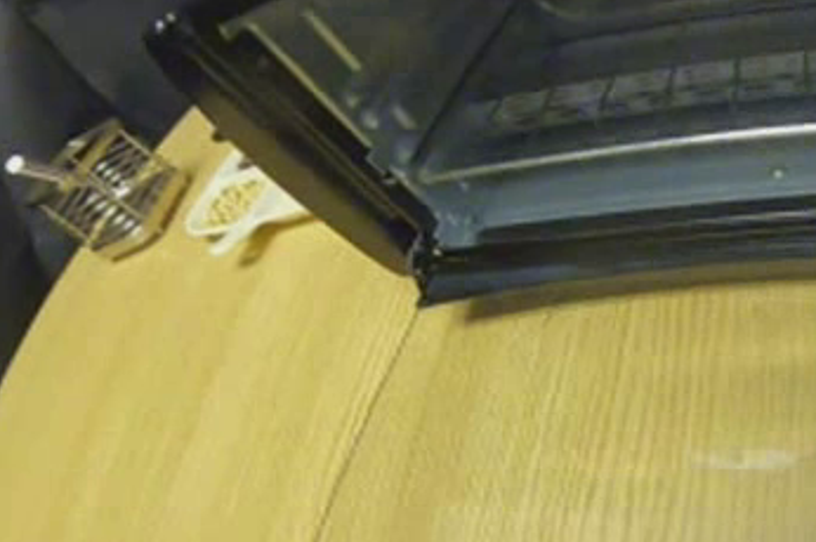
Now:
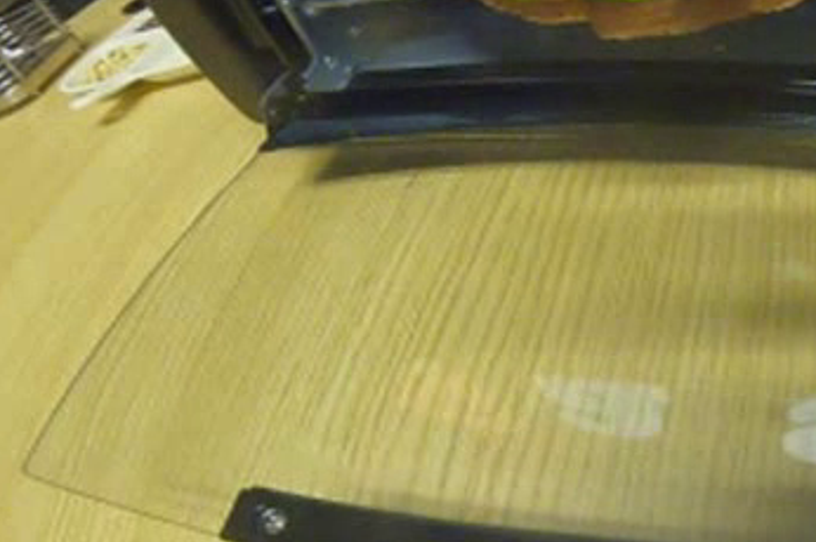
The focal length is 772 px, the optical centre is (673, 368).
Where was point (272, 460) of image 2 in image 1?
out of view
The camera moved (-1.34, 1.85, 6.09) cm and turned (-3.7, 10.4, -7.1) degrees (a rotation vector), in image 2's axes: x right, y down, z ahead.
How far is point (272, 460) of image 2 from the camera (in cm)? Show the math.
Same point in image 1: out of view, so can't triangulate
Estimated depth ~ 19.9 cm
